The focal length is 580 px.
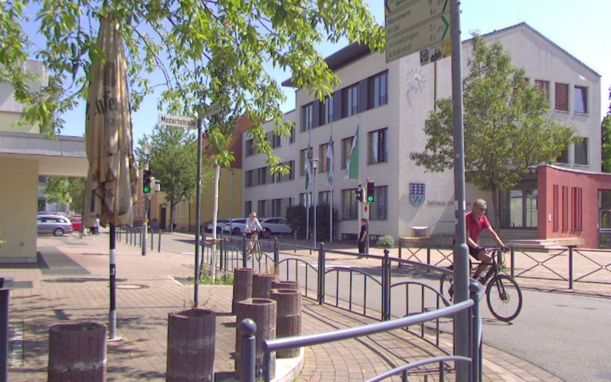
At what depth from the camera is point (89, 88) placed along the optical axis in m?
6.09

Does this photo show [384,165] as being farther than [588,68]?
No

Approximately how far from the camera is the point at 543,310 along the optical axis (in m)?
9.97

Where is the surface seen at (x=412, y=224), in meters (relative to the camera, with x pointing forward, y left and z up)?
(32.40, -5.98, -1.81)

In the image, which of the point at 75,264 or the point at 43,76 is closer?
the point at 43,76

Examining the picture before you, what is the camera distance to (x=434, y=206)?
33071 millimetres

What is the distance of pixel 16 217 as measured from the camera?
48.9 ft

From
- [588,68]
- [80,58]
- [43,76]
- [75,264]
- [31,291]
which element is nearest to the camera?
[80,58]

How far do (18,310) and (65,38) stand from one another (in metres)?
5.35

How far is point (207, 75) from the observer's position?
25.4 ft

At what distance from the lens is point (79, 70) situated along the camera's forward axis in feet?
11.6

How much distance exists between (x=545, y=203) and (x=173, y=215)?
48258mm

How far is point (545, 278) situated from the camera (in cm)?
1670

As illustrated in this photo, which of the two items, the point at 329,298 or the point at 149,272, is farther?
the point at 149,272

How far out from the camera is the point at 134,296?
917 centimetres

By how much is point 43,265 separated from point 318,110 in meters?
29.3

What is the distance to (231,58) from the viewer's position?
3915mm

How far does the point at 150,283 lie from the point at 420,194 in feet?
77.0

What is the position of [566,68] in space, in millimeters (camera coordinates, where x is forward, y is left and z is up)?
(37807, -16739, 7564)

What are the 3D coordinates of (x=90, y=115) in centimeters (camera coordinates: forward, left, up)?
(605, 228, 77)

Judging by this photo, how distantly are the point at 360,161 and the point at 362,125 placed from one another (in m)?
4.89

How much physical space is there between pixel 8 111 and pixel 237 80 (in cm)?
1040

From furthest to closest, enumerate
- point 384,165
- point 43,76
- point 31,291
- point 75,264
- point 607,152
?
1. point 607,152
2. point 384,165
3. point 75,264
4. point 31,291
5. point 43,76
